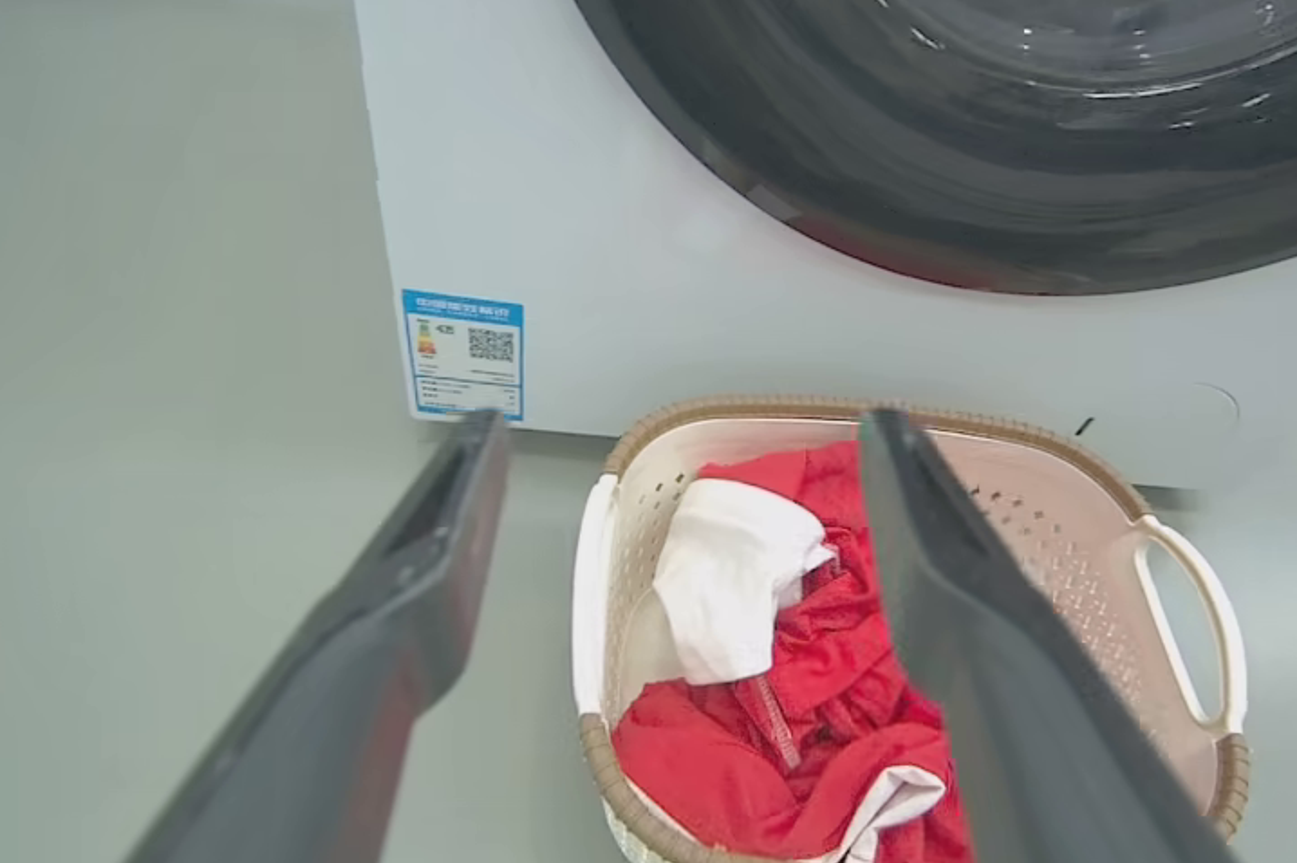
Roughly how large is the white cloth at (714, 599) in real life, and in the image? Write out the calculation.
Real span ≈ 9.6 cm
Edges: (679, 662), (774, 496)
Span in pixels = sqrt((774 - 679)^2 + (662 - 496)^2) = 191 px
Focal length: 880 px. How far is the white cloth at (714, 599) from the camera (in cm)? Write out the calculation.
Distance from the camera = focal length * real span / span in pixels = 880 * 9.6 / 191 = 44.2 cm
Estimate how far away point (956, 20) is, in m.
0.383
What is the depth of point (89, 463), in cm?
56.8
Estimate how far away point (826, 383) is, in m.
0.560
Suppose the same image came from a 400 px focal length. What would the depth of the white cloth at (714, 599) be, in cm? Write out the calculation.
Distance from the camera = focal length * real span / span in pixels = 400 * 9.6 / 191 = 20.1 cm
